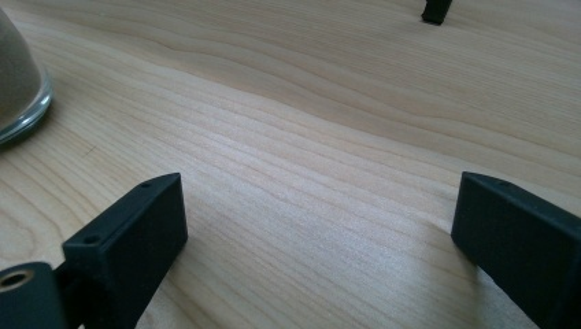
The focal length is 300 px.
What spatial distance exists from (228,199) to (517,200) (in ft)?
0.369

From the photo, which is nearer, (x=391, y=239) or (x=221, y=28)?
(x=391, y=239)

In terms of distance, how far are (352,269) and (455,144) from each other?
0.322ft

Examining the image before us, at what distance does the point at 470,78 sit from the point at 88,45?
28.5cm

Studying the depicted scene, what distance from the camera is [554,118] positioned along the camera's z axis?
184 mm

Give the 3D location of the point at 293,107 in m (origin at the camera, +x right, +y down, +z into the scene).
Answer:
(0.002, -0.035, 0.187)

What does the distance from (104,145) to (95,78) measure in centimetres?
6.8

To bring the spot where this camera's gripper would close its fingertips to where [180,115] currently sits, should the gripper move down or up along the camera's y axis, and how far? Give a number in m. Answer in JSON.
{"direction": "up", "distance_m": 0.036}

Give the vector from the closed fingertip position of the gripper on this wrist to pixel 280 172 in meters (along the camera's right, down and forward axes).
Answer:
(-0.014, -0.003, 0.043)

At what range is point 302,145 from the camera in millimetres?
167

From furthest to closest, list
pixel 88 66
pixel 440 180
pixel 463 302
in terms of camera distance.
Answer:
pixel 88 66, pixel 440 180, pixel 463 302

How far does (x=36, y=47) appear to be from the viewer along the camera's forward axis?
22.7 centimetres

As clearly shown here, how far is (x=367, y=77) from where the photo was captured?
208mm

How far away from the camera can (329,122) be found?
0.586ft

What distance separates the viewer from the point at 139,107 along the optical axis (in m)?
0.186

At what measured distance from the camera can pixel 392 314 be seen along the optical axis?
0.371 feet

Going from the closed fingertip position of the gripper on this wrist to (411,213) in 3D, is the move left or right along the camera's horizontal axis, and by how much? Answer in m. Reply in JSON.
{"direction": "right", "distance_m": 0.049}

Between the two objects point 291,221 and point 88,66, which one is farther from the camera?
point 88,66

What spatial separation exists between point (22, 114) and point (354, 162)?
0.189 meters

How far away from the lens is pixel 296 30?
24.6cm

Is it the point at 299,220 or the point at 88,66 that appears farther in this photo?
the point at 88,66

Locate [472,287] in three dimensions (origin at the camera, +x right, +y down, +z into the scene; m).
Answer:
(0.074, 0.050, 0.120)

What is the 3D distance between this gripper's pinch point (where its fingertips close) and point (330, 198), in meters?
0.037

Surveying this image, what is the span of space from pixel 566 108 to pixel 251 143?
0.658 ft

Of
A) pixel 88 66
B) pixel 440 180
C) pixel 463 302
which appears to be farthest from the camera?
pixel 88 66

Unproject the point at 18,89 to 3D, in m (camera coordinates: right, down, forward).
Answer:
(-0.152, -0.042, 0.166)

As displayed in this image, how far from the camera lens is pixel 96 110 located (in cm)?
18.5
